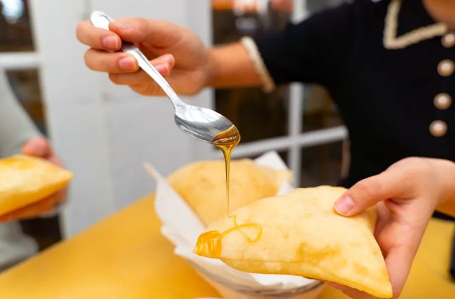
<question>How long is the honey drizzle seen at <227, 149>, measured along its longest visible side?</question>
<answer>~2.6 in</answer>
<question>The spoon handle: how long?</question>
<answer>~4.3 in</answer>
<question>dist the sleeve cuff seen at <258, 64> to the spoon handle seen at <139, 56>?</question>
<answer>~12.6 in</answer>
